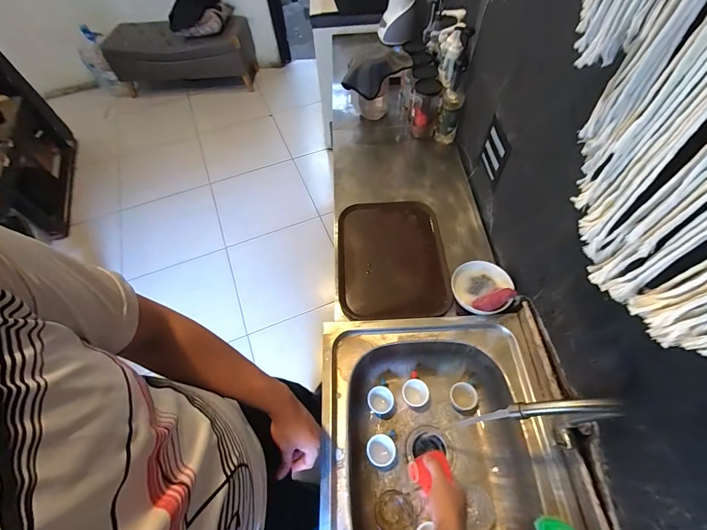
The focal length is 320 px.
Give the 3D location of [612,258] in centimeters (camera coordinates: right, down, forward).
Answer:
(34.2, -0.9, 43.1)

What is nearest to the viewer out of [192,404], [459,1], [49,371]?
[49,371]

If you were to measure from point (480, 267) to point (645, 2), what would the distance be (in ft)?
1.88

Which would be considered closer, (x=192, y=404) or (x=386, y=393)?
(x=192, y=404)

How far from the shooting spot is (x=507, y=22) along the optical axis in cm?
84.9

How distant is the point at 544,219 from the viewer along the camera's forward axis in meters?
0.72

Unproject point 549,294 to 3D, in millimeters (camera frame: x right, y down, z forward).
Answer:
(410, 61, 679)

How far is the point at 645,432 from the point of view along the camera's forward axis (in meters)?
0.46

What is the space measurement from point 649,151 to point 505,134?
505 millimetres

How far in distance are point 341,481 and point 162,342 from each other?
473 millimetres

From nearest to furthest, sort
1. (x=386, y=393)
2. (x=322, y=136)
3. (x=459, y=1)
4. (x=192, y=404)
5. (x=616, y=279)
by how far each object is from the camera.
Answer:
(x=192, y=404)
(x=616, y=279)
(x=386, y=393)
(x=459, y=1)
(x=322, y=136)

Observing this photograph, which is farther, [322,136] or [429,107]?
[322,136]

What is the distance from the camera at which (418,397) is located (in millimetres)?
793

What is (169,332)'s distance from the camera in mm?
406

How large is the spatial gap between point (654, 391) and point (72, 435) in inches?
25.29

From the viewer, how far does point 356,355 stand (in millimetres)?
785

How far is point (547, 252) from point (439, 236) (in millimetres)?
311

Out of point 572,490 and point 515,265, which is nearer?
point 572,490

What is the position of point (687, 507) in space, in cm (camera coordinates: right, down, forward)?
(42.0, 30.4, 40.8)

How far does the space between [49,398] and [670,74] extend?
610 millimetres

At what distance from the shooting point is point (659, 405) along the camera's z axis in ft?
1.44

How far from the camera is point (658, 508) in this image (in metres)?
0.45

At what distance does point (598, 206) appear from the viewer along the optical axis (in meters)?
0.45
